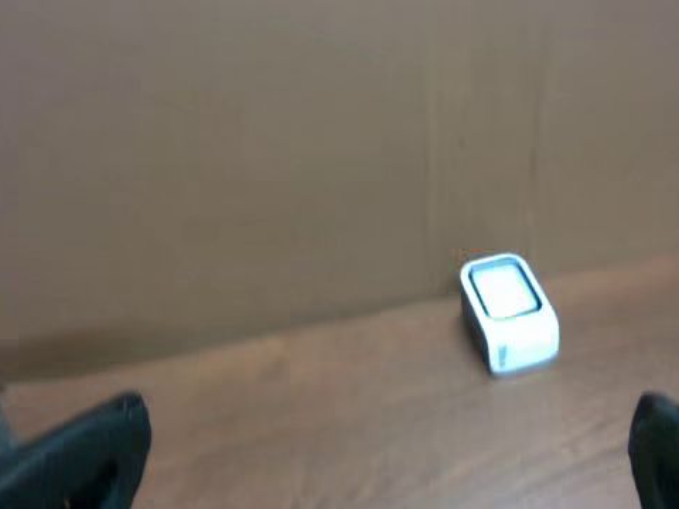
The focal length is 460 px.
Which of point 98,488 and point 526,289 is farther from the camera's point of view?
point 526,289

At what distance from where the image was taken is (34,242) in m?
0.587

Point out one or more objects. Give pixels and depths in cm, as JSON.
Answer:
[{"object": "scanner", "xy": [508, 314], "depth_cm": 52.2}]

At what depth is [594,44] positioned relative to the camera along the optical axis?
1.658 ft

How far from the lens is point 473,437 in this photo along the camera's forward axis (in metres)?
0.471

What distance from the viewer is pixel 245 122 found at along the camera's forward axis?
529 millimetres

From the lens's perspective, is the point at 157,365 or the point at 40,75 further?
the point at 157,365

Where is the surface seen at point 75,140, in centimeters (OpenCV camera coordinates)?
(-28.7, -12.5, 52.9)

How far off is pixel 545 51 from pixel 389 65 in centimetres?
18.2

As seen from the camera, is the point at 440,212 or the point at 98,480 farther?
the point at 440,212

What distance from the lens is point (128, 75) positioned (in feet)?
1.638

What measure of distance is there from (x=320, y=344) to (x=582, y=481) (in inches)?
13.96

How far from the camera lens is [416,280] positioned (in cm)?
65.8

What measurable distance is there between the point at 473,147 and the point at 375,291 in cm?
24.2

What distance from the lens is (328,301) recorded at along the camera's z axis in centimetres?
66.5

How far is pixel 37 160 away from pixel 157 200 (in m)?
0.128

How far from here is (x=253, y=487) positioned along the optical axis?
0.478 m

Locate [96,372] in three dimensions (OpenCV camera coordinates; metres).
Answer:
(-0.344, 0.169, 0.688)
